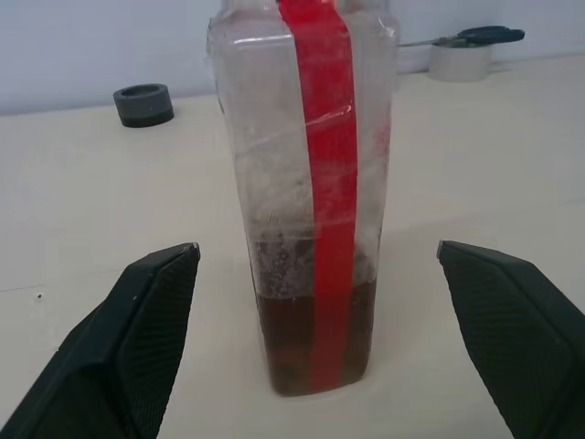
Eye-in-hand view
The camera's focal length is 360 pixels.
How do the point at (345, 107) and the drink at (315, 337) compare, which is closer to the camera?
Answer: the point at (345, 107)
